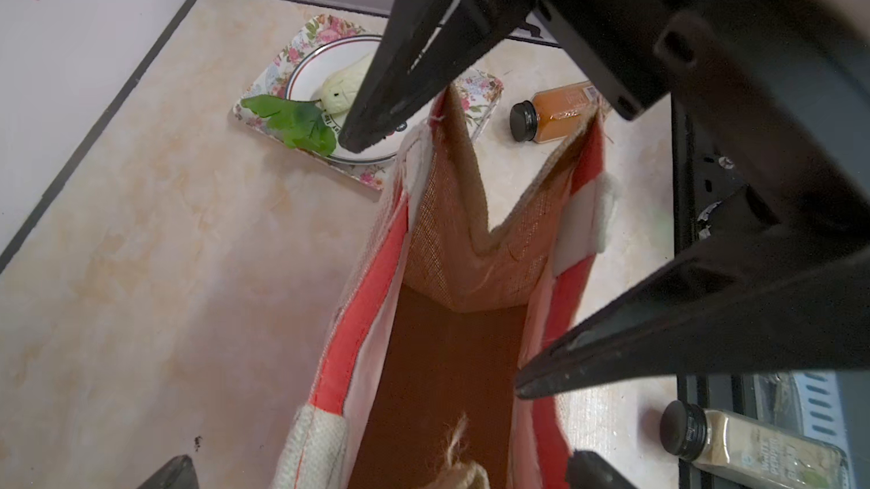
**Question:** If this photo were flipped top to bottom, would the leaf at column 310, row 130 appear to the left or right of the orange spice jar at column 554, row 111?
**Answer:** left

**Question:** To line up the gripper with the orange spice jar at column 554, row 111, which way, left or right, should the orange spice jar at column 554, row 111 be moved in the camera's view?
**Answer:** left

